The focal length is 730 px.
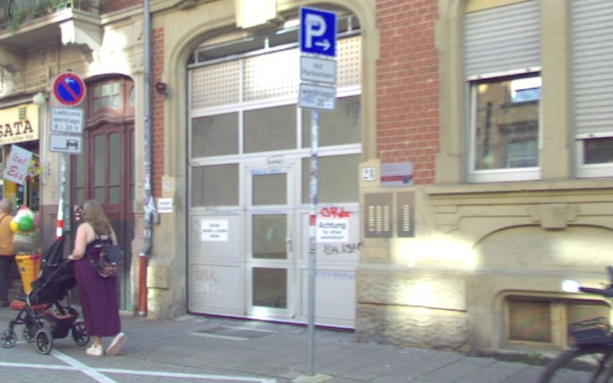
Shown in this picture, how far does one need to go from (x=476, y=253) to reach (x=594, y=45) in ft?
7.27

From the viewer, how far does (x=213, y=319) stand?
985cm

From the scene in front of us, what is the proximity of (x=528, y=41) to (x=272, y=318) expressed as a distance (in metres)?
4.34

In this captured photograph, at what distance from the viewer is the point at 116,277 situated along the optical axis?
7.63 metres

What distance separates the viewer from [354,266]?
873cm

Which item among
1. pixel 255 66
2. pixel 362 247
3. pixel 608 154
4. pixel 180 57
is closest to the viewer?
pixel 608 154

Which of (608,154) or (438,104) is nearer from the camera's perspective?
(608,154)

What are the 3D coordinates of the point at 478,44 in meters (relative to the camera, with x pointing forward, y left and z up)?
(7.98, -1.77, 1.49)

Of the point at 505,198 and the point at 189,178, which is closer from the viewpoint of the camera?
the point at 505,198

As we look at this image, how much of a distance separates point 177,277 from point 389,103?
12.7ft

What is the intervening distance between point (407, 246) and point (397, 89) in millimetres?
1677

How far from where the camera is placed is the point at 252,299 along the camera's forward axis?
377 inches

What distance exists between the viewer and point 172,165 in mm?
10142

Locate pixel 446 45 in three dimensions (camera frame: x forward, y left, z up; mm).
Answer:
(7931, -1433, 1482)

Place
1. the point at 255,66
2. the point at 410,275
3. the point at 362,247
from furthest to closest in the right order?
the point at 255,66, the point at 362,247, the point at 410,275

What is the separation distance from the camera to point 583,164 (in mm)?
7386

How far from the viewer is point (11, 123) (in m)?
12.3

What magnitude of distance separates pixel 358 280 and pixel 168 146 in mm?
3375

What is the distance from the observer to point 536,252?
24.3 feet

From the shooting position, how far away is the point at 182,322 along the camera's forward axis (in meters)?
9.72

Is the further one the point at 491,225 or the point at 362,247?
the point at 362,247

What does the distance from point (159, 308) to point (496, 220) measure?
15.7 ft

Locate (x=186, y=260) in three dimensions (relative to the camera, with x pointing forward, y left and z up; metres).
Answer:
(10.23, 1.72, -0.95)
